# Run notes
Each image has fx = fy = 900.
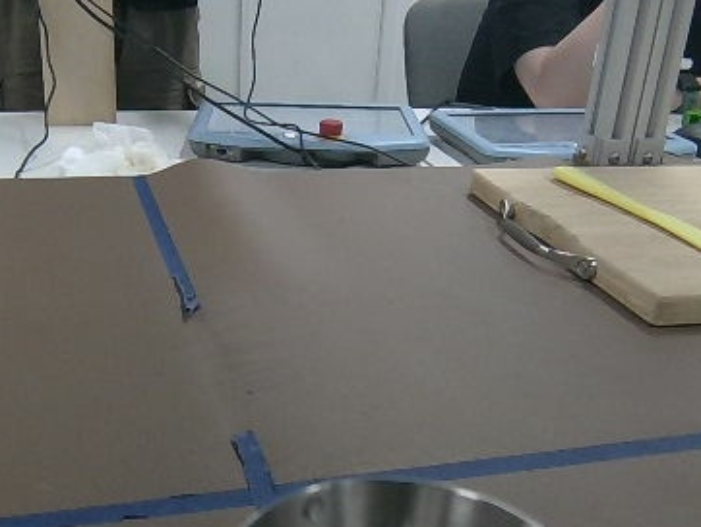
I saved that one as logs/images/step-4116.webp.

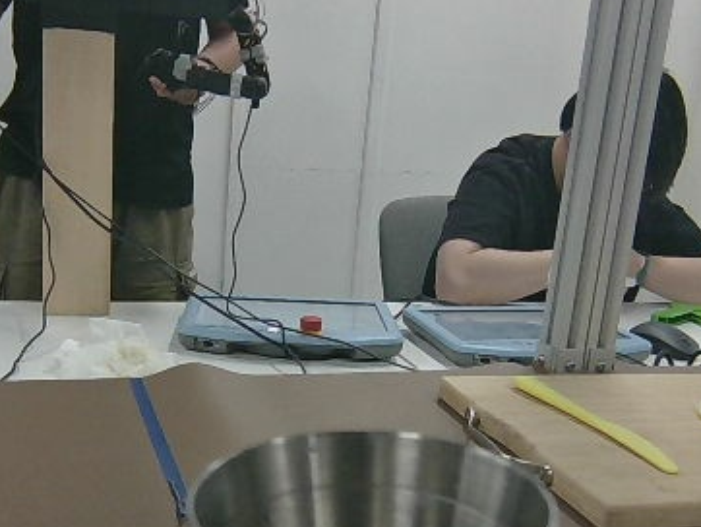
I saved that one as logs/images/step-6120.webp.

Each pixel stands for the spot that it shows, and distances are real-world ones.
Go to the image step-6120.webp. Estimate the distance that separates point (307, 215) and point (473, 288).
Around 130.3 centimeters.

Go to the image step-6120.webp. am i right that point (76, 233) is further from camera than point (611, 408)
Yes

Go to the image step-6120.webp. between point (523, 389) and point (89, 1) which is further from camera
Point (89, 1) is further away.

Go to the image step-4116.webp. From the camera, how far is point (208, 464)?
The depth is 33.2 centimeters.

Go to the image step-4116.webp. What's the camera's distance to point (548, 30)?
Maybe 147.0 centimeters.

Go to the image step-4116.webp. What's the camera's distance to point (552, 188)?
Maybe 63.6 centimeters.

